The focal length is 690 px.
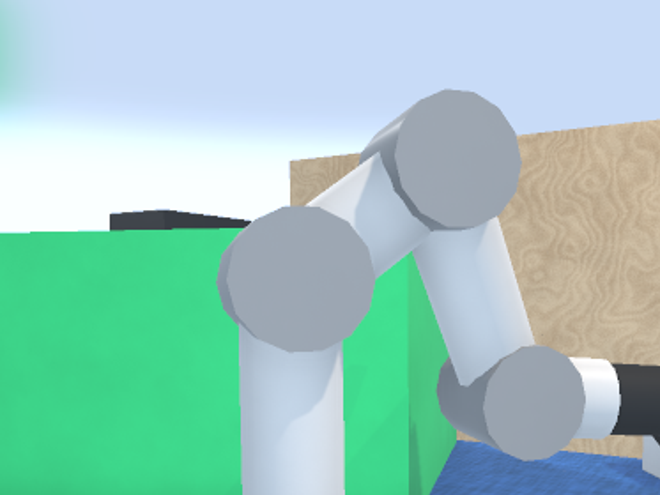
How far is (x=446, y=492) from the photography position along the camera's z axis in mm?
563

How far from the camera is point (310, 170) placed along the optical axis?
133.0 centimetres

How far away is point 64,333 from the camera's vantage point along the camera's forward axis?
55.6cm

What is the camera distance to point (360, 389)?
19.13 inches

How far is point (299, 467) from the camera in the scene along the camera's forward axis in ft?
1.16

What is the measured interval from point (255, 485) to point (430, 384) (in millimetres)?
250

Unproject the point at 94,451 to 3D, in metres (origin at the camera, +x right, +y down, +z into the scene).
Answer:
(-0.178, 0.157, 0.544)

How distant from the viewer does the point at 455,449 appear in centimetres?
71.8

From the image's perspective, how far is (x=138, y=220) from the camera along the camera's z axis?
2256mm

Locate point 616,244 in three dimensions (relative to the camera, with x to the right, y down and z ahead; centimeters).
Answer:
(43.1, -0.8, 99.3)

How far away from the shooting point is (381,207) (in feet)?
1.22

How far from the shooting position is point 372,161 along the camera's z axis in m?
0.39

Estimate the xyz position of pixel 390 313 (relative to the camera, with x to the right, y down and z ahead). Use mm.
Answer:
(43, 46, 483)

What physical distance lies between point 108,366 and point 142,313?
1.95 inches

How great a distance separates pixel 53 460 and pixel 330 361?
0.988 feet

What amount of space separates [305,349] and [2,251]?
33.0cm
